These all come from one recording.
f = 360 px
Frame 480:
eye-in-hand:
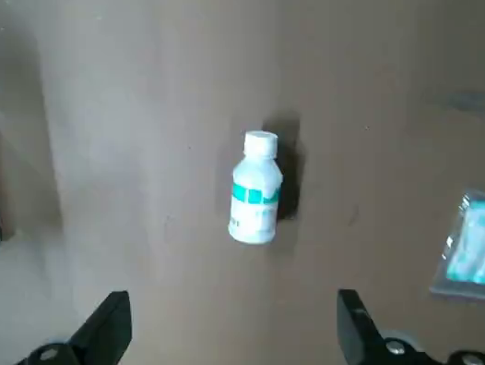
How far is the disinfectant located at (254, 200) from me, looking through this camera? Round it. around 13 in
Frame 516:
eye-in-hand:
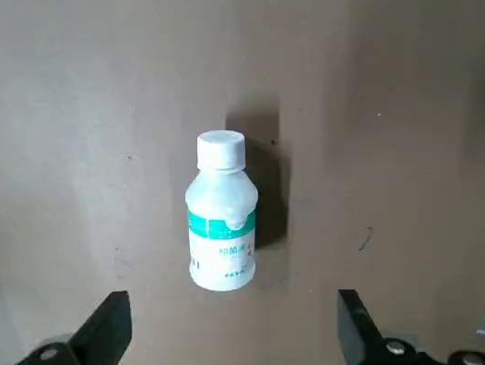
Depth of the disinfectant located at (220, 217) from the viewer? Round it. around 9 in
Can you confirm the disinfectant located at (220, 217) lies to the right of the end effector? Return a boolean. false
